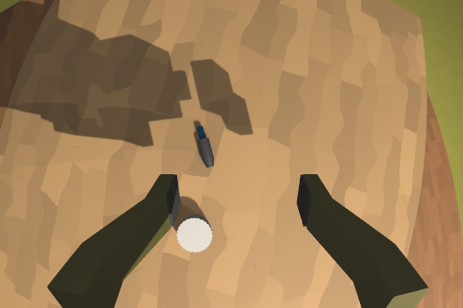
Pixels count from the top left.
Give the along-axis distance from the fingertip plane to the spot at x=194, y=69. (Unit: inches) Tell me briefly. 4.0 inches ahead.
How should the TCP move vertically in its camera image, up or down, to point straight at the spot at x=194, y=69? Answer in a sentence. I'd say up.
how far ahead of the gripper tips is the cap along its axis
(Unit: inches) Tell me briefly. About 0.5 inches, forward only.
